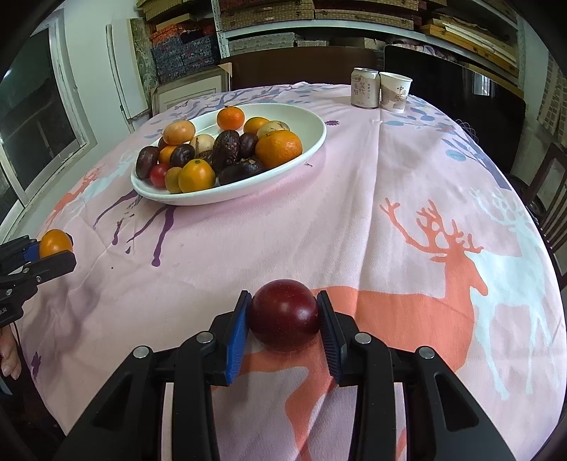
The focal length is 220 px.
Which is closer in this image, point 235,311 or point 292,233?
point 235,311

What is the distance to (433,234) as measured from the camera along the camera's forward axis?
6.10 inches

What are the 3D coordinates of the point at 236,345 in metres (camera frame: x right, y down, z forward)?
(-0.020, 0.042, 0.080)

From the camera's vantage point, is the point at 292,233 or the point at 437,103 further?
the point at 437,103

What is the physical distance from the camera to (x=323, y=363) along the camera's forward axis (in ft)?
0.347

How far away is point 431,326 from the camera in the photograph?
0.355 feet

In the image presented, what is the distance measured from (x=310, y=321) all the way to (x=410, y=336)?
0.067 metres

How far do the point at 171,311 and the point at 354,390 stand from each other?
0.423 feet

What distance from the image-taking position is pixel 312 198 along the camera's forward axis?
19.9cm

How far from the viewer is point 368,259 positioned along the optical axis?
0.148 metres

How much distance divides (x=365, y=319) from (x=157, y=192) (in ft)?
0.804

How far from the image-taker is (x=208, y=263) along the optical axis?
0.162 meters

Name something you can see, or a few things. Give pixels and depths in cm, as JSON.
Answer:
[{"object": "dark red plum", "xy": [284, 314], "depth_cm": 9.8}]

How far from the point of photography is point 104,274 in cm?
16.2

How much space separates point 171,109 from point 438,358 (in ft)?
2.815

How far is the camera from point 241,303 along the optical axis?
0.354 feet

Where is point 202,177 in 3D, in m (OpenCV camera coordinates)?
(-0.075, -0.058, 0.183)

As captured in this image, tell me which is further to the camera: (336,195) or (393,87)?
(393,87)
